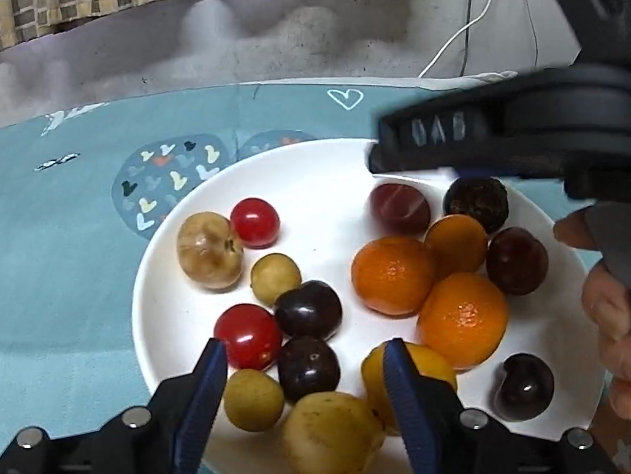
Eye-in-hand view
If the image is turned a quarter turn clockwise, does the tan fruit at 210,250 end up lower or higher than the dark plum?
higher
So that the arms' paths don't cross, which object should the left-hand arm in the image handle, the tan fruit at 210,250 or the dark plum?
the tan fruit
